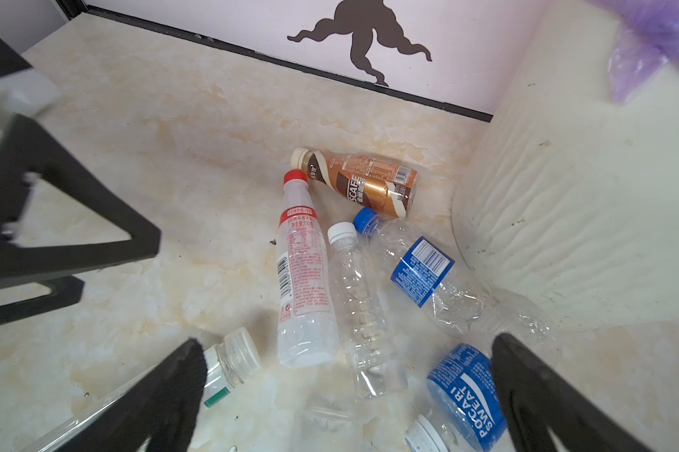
How distant is the blue-labelled bottle at x=467, y=399 from the gripper fingertips in millimeters? Answer: 201 mm.
